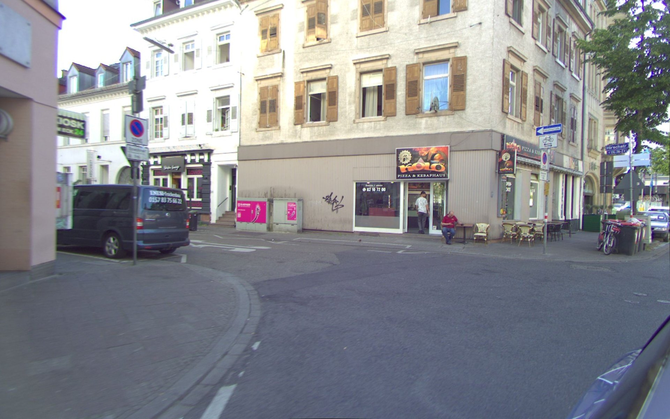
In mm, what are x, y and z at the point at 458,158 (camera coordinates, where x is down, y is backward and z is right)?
(-1809, -13901, 5125)

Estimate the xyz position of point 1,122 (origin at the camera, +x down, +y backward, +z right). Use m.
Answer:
(-1.27, -5.52, -5.24)

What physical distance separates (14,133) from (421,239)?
12.7 m

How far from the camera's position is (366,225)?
1573 centimetres

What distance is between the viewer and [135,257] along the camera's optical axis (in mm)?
9062

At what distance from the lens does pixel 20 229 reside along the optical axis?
5.69 meters

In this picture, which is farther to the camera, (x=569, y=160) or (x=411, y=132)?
(x=569, y=160)

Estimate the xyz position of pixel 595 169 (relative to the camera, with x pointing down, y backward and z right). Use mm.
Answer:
(-2329, -23458, 17959)

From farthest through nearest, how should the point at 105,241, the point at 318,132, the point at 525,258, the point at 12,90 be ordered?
the point at 318,132, the point at 525,258, the point at 105,241, the point at 12,90

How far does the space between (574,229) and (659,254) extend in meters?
9.17

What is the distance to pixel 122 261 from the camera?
8242 millimetres

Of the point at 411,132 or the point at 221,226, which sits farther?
the point at 221,226

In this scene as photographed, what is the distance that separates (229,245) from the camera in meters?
11.7

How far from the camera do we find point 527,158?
14972mm

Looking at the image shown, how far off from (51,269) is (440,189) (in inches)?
523

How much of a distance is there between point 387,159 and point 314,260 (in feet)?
24.4

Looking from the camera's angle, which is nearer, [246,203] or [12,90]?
[12,90]

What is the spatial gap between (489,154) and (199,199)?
624 inches

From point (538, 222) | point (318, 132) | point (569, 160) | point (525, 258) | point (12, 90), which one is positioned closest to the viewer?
point (12, 90)

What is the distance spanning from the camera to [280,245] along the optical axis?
12.3 metres

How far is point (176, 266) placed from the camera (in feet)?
25.7

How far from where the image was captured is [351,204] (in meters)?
15.9

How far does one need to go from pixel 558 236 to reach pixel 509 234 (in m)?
4.13
